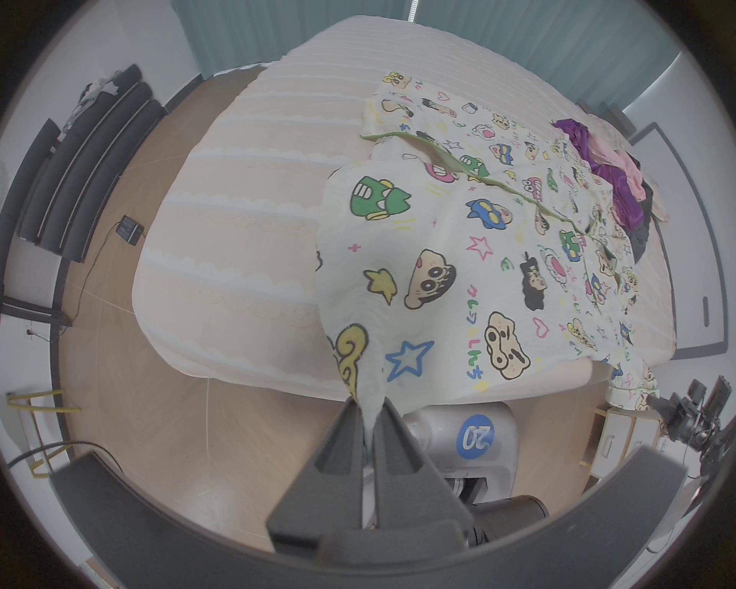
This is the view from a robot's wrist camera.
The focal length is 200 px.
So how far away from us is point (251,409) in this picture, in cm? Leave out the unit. 50.0
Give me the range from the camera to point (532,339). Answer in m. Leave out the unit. 0.163
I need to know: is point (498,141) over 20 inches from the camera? No
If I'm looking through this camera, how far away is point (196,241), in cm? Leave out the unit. 16.2
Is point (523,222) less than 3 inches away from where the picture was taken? No
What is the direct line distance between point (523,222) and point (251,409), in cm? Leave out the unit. 75.2
